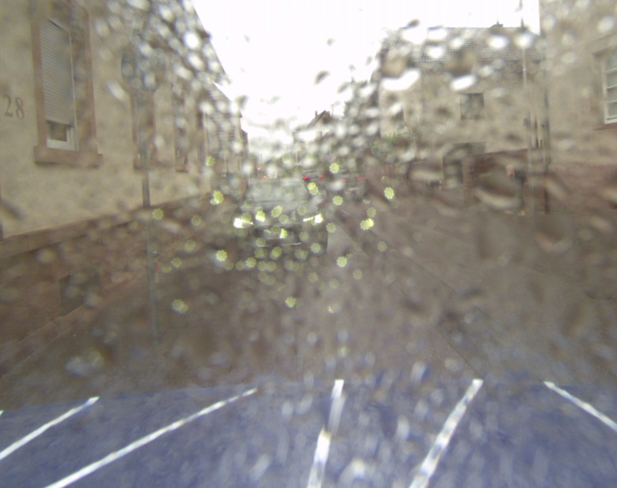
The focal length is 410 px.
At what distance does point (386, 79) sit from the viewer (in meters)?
24.7

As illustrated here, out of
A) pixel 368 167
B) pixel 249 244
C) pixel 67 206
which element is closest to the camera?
pixel 67 206

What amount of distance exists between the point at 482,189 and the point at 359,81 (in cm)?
1821

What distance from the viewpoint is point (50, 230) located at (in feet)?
15.1

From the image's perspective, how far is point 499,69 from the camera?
19305mm

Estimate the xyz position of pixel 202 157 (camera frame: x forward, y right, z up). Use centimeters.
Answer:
(1346, -342, 286)

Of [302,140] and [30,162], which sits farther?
[302,140]

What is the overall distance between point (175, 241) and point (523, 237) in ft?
24.4

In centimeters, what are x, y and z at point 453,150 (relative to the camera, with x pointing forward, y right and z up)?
(2012, 754, 481)

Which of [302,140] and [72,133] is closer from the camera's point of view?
[72,133]

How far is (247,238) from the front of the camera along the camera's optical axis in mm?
7322

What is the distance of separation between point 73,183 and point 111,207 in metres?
1.13

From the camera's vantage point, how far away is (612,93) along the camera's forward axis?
7.44 meters

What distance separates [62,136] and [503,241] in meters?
7.52

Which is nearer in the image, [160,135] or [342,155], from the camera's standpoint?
[160,135]

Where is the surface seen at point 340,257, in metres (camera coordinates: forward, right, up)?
(8.08, 0.67, -0.22)

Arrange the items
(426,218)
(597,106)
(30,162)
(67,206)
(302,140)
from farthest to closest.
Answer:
(302,140), (426,218), (597,106), (67,206), (30,162)

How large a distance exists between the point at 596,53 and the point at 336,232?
23.9 ft

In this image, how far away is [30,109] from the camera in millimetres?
4169

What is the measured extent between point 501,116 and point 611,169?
45.3 feet

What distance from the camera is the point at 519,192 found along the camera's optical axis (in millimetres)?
9836

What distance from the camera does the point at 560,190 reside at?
30.1 feet

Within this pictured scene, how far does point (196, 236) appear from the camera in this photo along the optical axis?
11.5 metres
